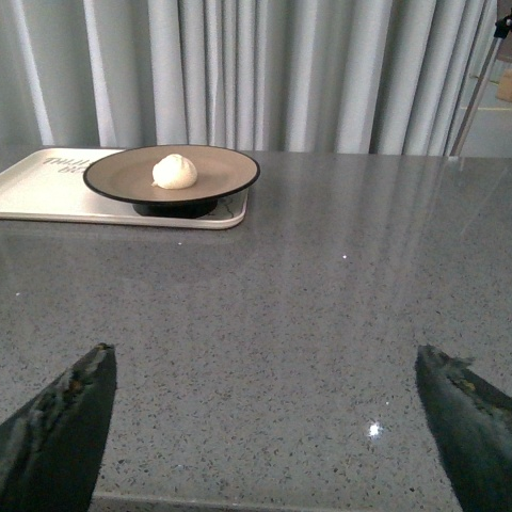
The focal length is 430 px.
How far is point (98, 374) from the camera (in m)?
0.088
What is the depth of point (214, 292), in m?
0.401
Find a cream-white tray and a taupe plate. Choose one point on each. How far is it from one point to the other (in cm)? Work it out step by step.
Cream-white tray: pixel (43, 187), depth ≈ 63.0 cm
Taupe plate: pixel (121, 176), depth ≈ 57.4 cm
Offset in the image plane ≈ 13.0 cm
Depth offset = 63.0 - 57.4 = 5.6 cm
Total distance = sqrt(offset in the image plane^2 + depth offset^2) = sqrt(13.0^2 + 5.6^2) = 14.2 cm
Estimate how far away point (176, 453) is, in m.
0.255
